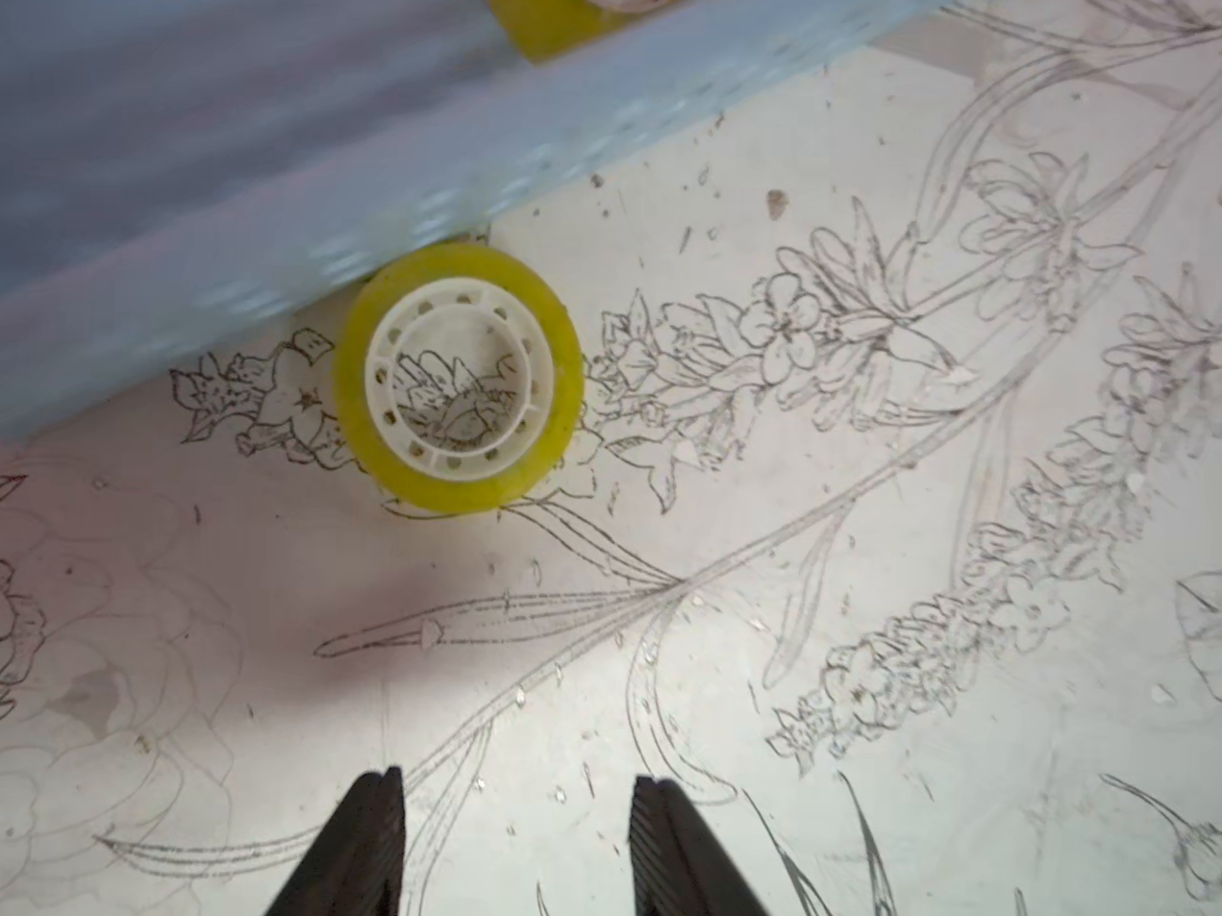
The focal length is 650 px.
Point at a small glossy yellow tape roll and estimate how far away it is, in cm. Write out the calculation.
Location: (452, 259)
Edge pixels: (335, 378), (584, 378)
Apparent size = 584 - 335 = 249 px
True size ≈ 5.0 cm
Depth = focal length · true size / apparent size = 650 · 5.0 / 249 = 13.1 cm
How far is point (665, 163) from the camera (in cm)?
14.3
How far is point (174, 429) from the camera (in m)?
0.130
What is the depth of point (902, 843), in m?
0.162
